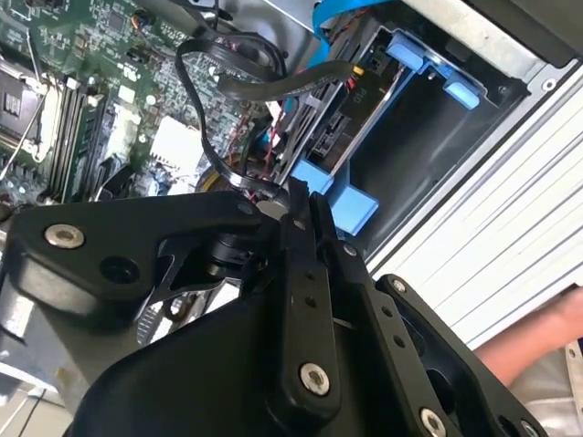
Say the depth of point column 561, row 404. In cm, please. 59.5 centimeters
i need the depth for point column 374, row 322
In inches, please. 3.4 inches
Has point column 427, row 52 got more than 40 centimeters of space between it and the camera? No
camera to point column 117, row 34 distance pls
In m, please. 0.295 meters
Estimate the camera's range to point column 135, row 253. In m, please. 0.077 meters
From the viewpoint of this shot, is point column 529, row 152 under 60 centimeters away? Yes
